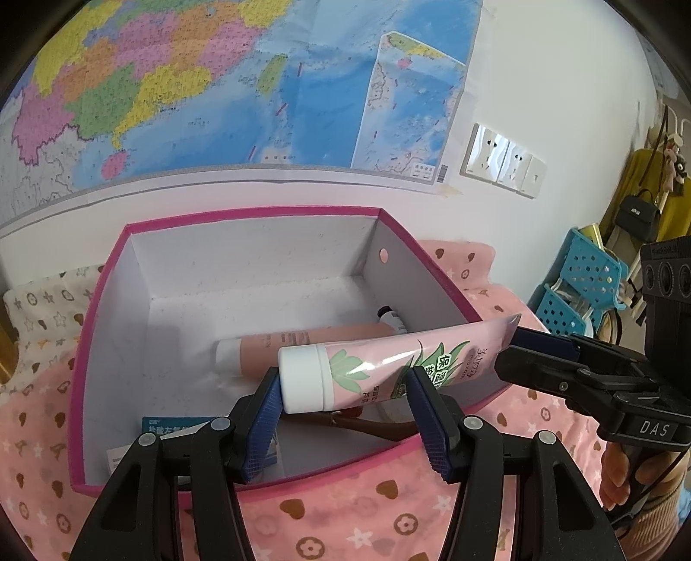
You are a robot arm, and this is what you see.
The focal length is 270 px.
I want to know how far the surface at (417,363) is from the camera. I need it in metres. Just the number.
0.125

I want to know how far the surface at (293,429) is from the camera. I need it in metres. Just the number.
0.202

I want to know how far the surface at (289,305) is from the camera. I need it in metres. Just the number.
0.304

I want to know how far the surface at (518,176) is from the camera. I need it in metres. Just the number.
0.371

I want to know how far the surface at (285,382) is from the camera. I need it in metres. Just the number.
0.105

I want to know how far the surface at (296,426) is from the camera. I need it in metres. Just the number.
0.204

